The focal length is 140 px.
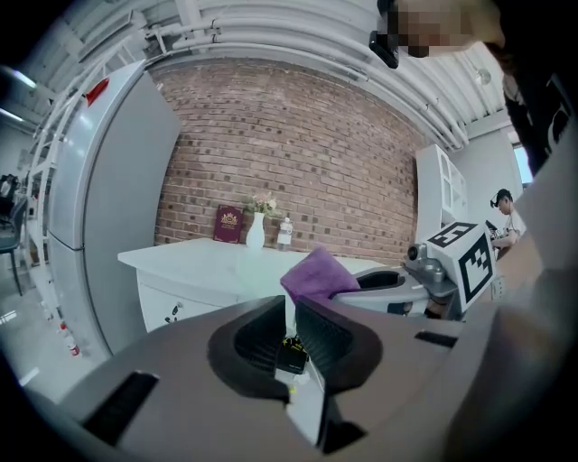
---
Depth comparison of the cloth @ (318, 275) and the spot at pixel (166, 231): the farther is the spot at pixel (166, 231).
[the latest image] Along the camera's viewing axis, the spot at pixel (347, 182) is 37.5 in out.
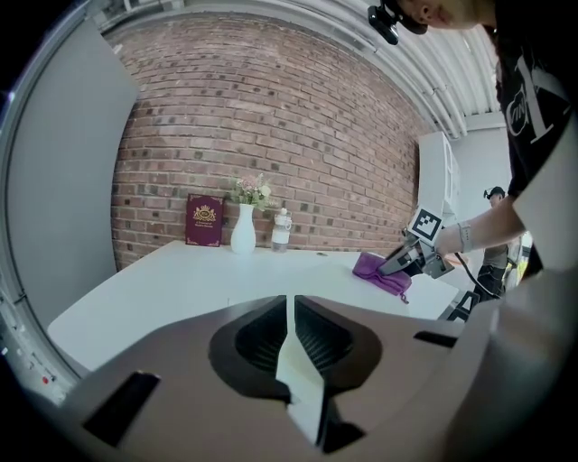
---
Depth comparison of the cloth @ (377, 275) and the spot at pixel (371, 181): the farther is the spot at pixel (371, 181).
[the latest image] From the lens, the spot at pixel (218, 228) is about 21.7 in away.
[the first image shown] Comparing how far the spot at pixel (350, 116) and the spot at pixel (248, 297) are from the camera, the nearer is the spot at pixel (248, 297).
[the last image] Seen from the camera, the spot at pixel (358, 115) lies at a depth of 28.0 in.
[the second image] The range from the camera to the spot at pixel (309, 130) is 25.2 in.
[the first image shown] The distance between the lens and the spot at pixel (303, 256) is 29.4 in.
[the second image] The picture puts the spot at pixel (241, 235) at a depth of 20.4 in.
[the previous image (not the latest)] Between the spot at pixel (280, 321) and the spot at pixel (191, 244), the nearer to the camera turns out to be the spot at pixel (280, 321).
